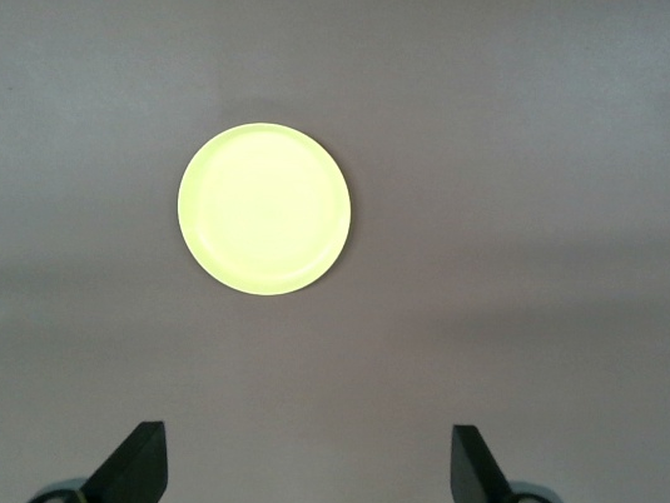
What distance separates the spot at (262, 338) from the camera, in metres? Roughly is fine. 0.57 m
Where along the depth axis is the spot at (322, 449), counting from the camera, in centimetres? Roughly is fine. 59 cm
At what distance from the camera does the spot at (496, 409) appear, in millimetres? 575 mm
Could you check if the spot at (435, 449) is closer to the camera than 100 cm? yes
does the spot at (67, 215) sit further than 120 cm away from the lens no
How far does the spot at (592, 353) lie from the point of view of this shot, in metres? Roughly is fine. 0.56 m
